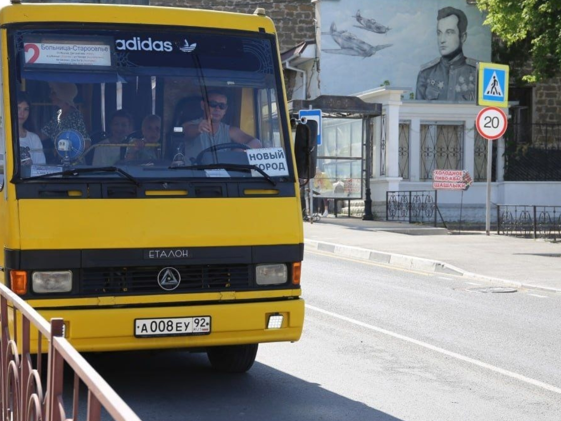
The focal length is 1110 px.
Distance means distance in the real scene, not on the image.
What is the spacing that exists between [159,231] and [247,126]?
1.11 m

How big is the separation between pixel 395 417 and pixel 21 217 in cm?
285

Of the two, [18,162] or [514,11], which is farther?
[514,11]

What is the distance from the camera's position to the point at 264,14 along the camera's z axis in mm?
8476

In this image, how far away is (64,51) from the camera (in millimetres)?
7944

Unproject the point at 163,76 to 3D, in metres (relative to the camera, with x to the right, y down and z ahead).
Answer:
(-0.85, -0.97, 8.12)

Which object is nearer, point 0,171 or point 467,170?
point 0,171

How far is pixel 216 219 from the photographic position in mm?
7822

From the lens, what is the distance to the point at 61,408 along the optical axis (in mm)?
4219

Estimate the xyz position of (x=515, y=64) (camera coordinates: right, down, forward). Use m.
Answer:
(8.22, -5.12, 38.88)

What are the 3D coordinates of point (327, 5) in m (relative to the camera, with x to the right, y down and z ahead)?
(1.53, -6.73, 36.53)

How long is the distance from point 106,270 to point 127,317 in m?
0.35

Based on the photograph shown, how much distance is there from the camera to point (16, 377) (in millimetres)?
5548

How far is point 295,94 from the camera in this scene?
40.7 metres

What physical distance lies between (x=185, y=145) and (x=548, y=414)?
3.17 meters

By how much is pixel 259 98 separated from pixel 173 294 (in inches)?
65.7

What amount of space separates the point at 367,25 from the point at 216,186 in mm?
30234

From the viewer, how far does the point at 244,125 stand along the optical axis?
821 cm

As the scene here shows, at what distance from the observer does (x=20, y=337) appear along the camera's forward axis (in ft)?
17.5

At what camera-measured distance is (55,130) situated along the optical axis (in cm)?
777

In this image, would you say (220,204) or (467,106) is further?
(467,106)
